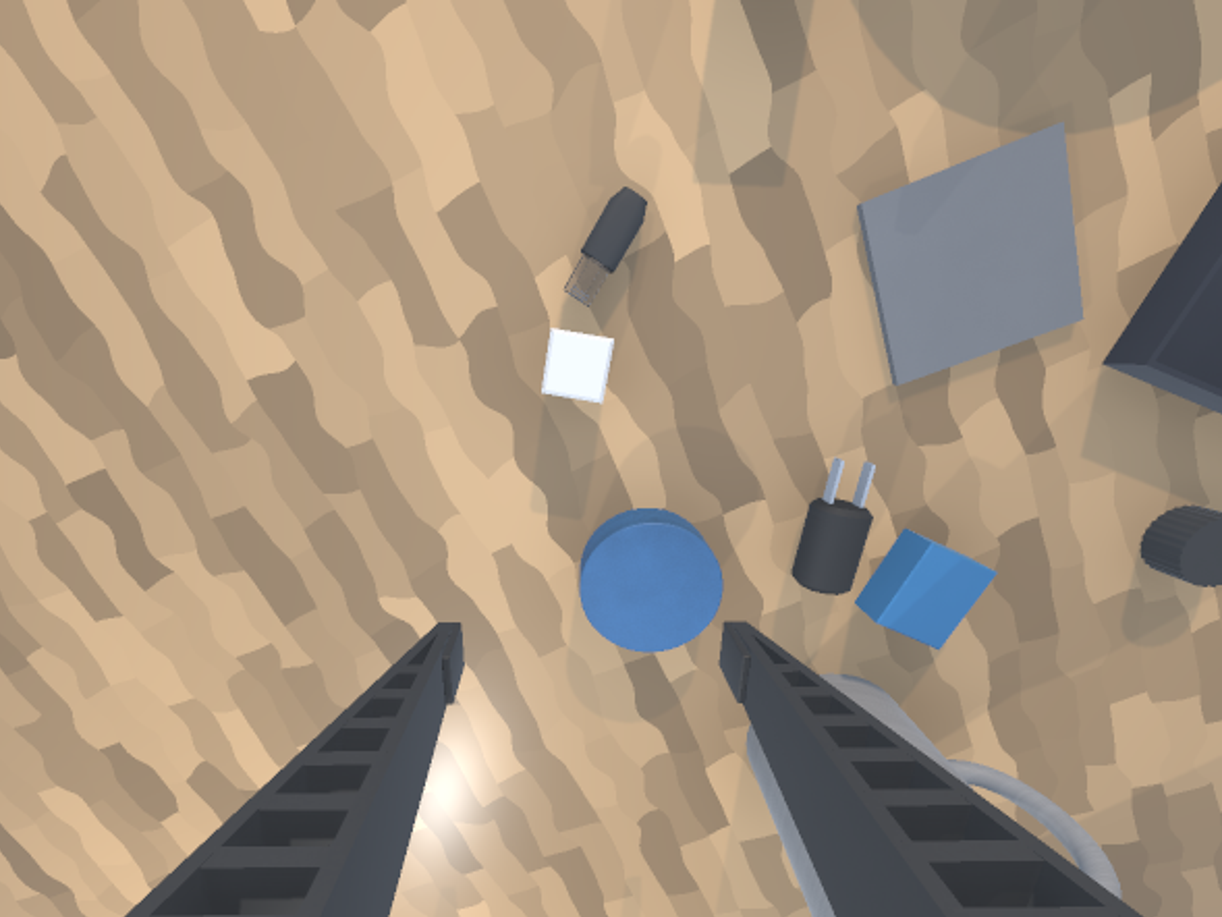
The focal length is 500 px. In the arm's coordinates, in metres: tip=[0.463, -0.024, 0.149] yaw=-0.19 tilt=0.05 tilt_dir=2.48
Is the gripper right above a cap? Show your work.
Cap: pixel (1189, 544)
Spot straight below the gripper: (590, 572)
Error right in the picture ≈ 0.246 m
Error up in the picture ≈ 0.015 m
Picture right, in the arm's axes = (cos(yaw), sin(yaw)) = (cos(-0.19), sin(-0.19)) = (0.982, -0.189)
Picture up, in the arm's axes = (-sin(yaw), cos(yaw)) = (0.189, 0.982)
Move = error right × picture right + error up × picture up = 0.246 × (0.982, -0.189) + 0.015 × (0.189, 0.982) = (0.244, -0.032) m
Target = tip + move = (0.463, -0.024) + (0.244, -0.032) = (0.707, -0.056) m
Distance to move = √(0.244² + (-0.032)²) = 0.246 m
Lined up (within 0.02 m)? 0.246 ≥ 0.02, so no
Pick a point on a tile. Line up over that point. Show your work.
Tile: pixel (974, 256)
Spot straight below the gripper: (590, 572)
Error right in the picture ≈ 0.144 m
Error up in the picture ≈ 0.125 m
Picture right, in the arm's axes = (cos(yaw), sin(yaw)) = (cos(-0.19), sin(-0.19)) = (0.982, -0.189)
Picture up, in the arm's axes = (-sin(yaw), cos(yaw)) = (0.189, 0.982)
Move = error right × picture right + error up × picture up = 0.144 × (0.982, -0.189) + 0.125 × (0.189, 0.982) = (0.165, 0.096) m
Target = tip + move = (0.463, -0.024) + (0.165, 0.096) = (0.628, 0.072) m
Distance to move = √(0.165² + 0.096²) = 0.191 m
Lined up to begin with (within 0.02 m)? 0.191 ≥ 0.02, so no
